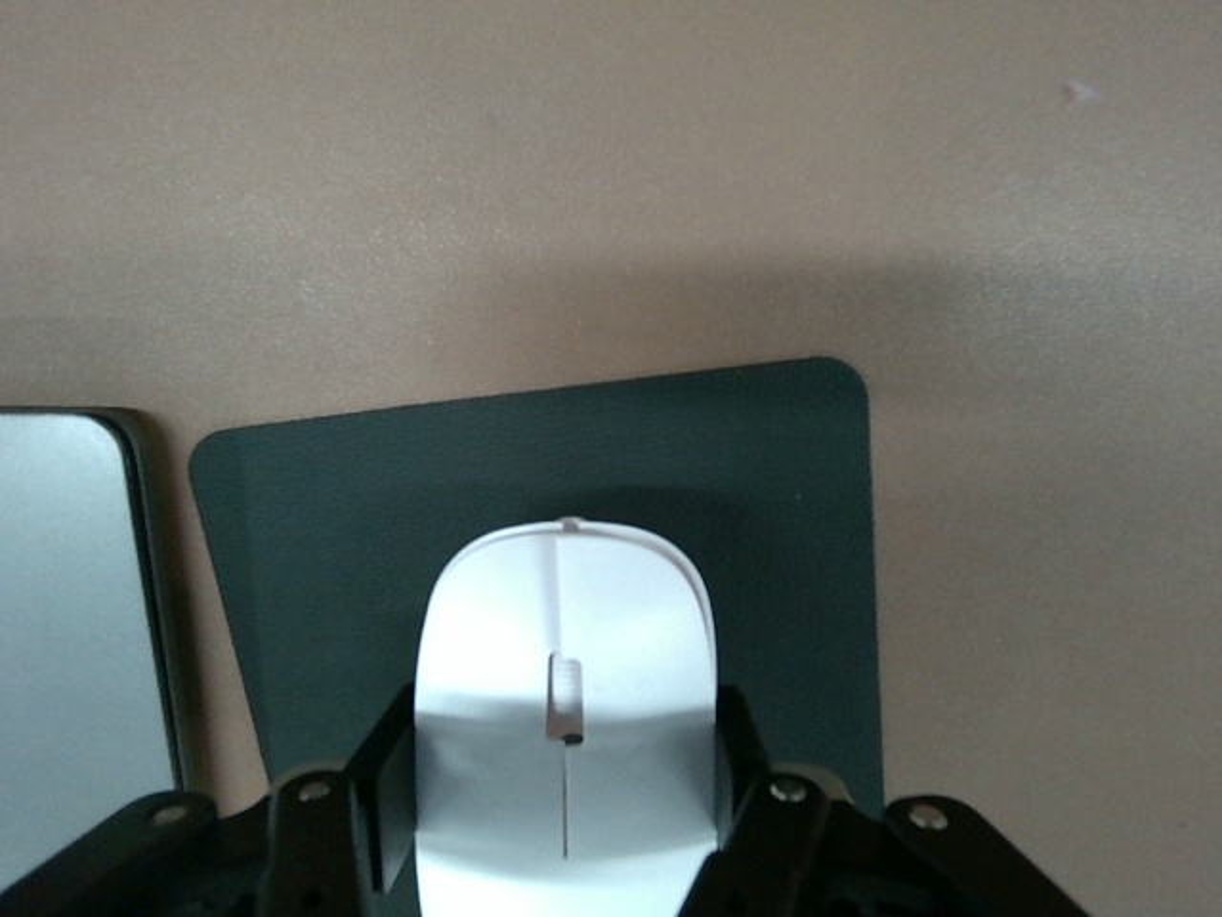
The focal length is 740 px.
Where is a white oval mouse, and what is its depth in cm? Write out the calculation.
Location: (566, 667)
Edges: (417, 719), (715, 716)
Apparent size = √((715 − 417)² + (719 − 716)²) = 298 px
True size ≈ 5.4 cm
Depth = focal length × true size / apparent size = 740 × 5.4 / 298 = 13.4 cm
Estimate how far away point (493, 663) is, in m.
0.131
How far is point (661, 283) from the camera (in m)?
0.169
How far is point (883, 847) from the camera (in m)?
0.108
